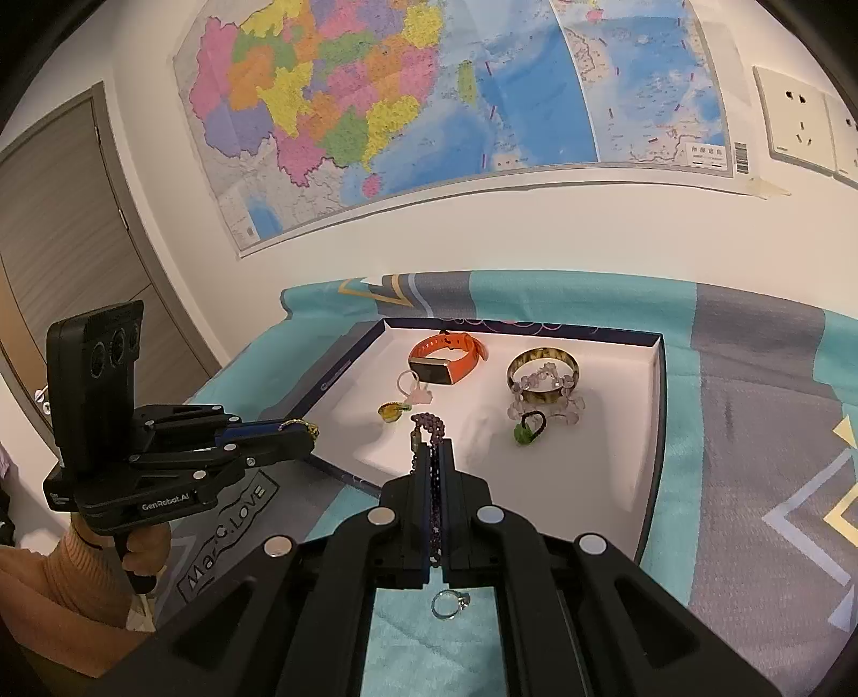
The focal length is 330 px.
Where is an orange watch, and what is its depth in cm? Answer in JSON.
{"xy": [439, 371], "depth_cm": 29.1}
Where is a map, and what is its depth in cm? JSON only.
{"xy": [320, 110], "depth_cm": 31.8}
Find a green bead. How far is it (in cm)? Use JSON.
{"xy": [523, 434], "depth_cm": 22.0}
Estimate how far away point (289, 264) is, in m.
0.584
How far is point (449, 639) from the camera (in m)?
0.136
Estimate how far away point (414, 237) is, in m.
0.398
